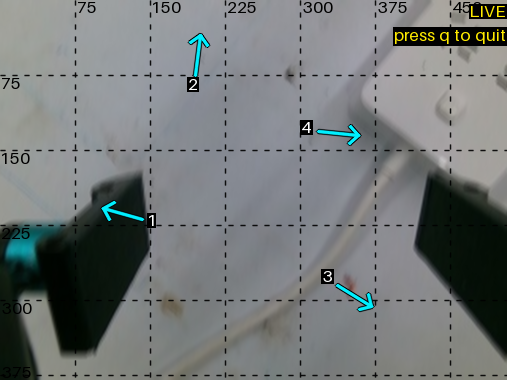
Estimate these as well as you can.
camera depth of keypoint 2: 0.221 meters.
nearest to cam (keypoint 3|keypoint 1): Keypoint 1.
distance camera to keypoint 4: 0.212 meters.
